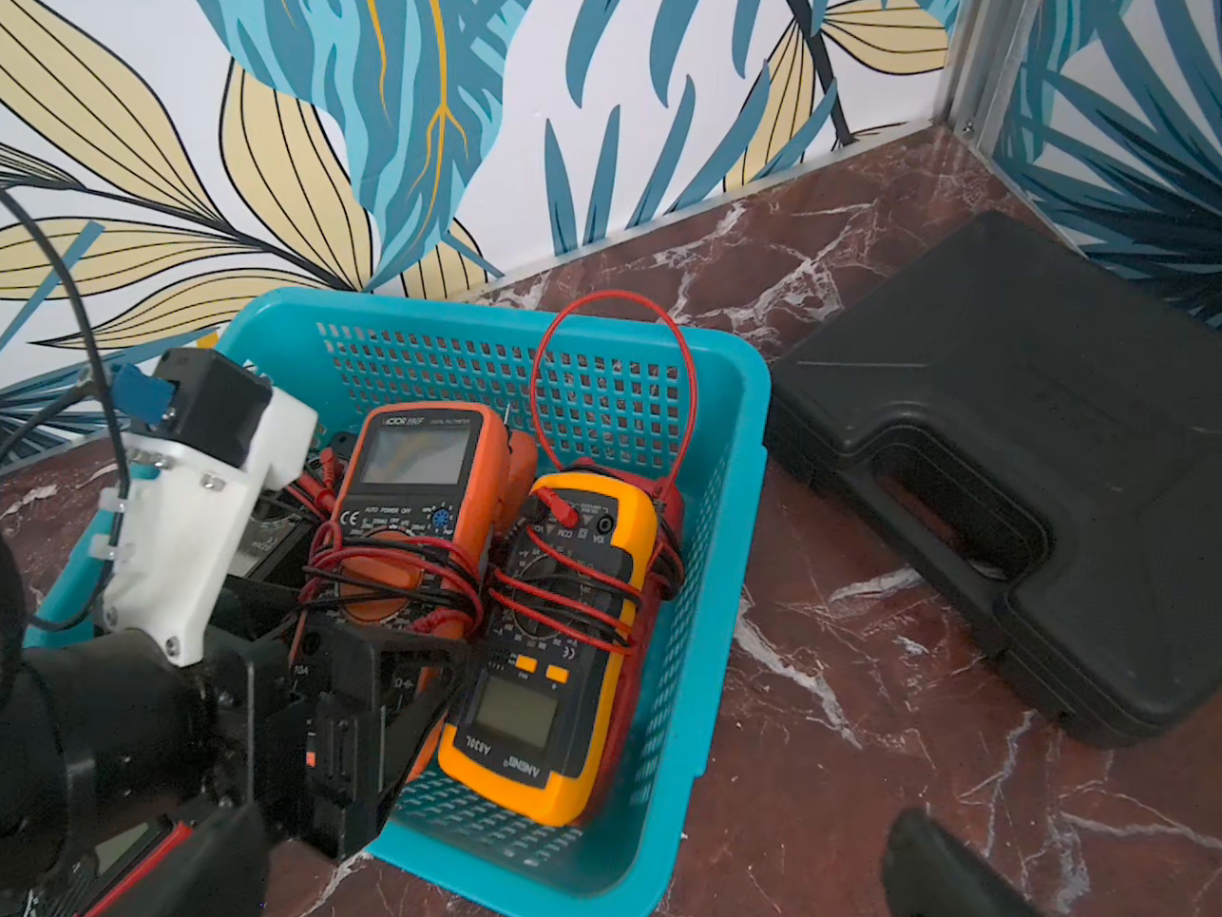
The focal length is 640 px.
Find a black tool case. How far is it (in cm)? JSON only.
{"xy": [1107, 474], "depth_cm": 30.1}
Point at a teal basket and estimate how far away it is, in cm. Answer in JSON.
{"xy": [353, 352], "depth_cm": 44.4}
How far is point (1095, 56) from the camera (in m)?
0.444
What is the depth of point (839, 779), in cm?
32.2
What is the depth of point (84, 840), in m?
0.179
